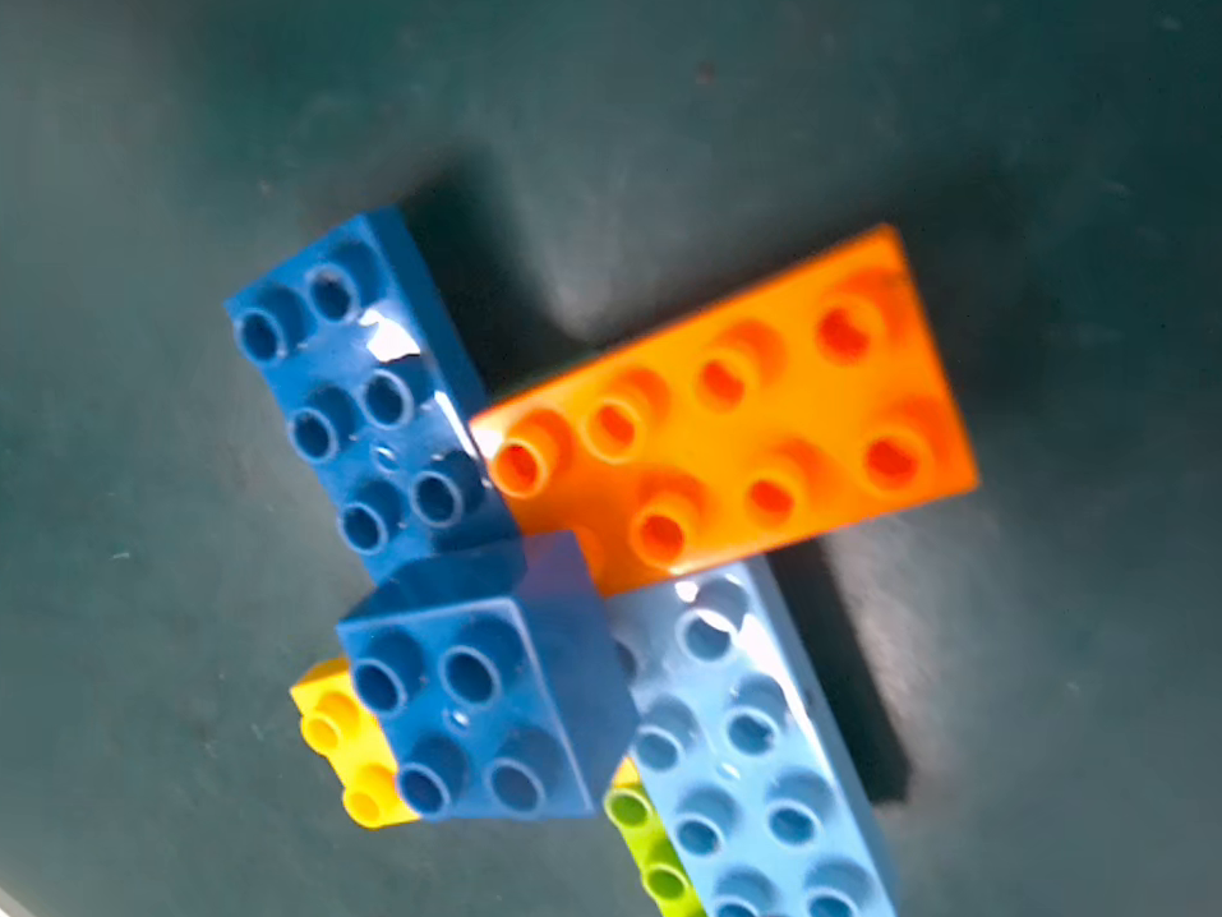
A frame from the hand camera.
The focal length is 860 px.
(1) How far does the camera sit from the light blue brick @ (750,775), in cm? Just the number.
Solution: 14.0
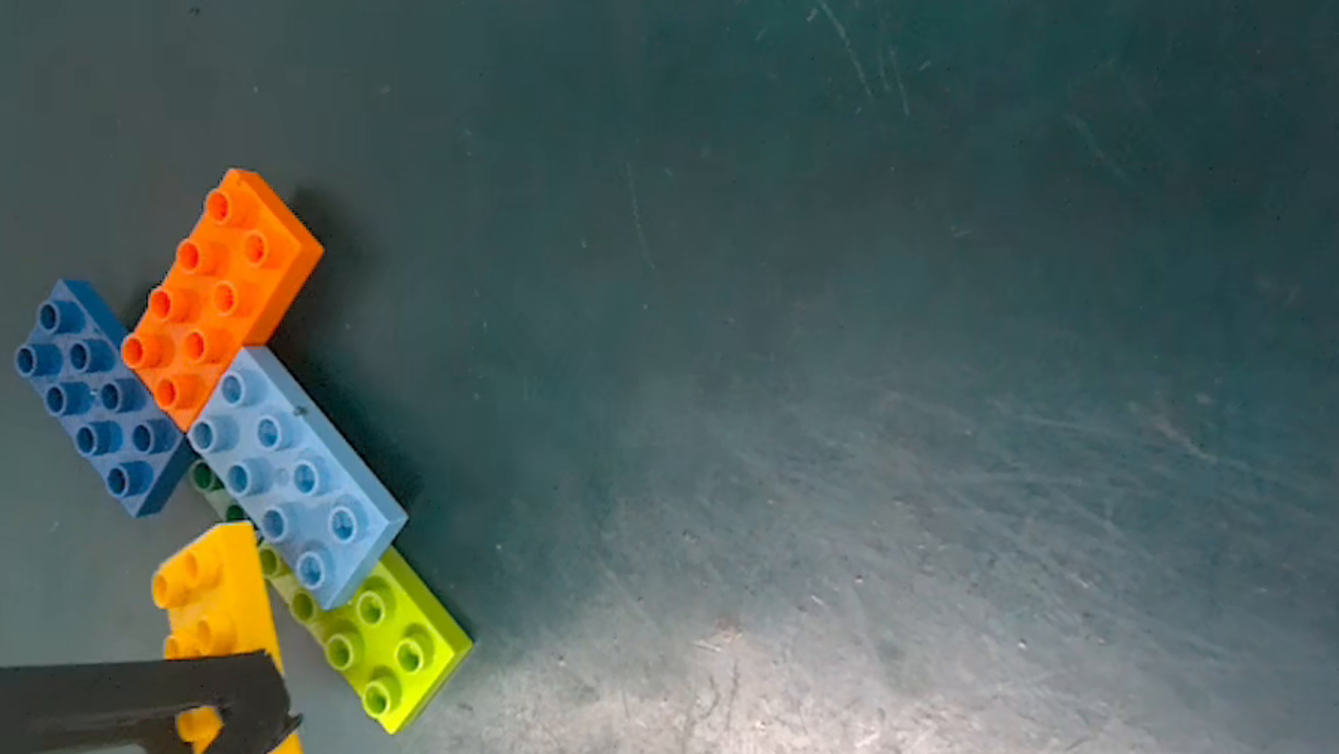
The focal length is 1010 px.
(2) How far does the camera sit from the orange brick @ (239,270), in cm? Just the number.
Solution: 27.6
